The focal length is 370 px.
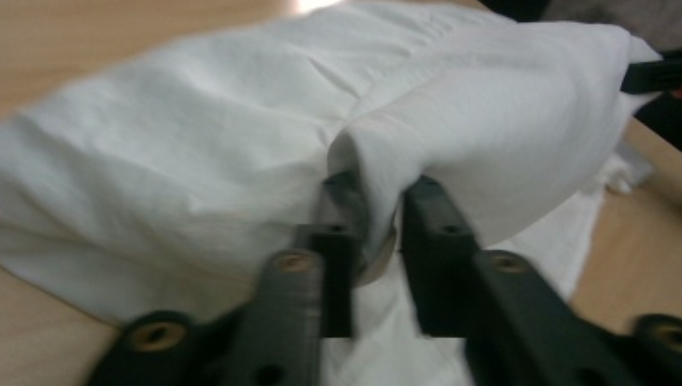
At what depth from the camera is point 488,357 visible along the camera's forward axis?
0.063 m

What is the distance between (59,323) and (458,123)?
0.538 feet

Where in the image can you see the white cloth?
(238, 150)

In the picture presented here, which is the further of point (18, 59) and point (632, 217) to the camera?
point (632, 217)

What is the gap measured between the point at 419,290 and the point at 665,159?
49.8 cm

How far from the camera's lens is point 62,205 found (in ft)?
0.471

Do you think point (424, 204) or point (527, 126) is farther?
point (527, 126)

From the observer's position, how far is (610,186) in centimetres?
33.7

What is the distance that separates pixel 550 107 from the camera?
151 mm

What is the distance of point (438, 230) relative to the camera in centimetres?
7.8

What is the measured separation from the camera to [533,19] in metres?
1.244

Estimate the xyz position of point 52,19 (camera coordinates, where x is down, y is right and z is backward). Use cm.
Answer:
(-11.4, -19.1, -24.4)

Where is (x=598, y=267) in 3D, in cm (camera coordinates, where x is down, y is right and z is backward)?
(5.3, 18.1, -26.0)

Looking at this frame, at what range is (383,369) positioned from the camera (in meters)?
0.162

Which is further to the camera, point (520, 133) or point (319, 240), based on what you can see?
point (520, 133)

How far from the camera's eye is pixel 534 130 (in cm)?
14.4

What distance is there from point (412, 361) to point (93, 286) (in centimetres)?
13.6

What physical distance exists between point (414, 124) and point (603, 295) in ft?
0.707
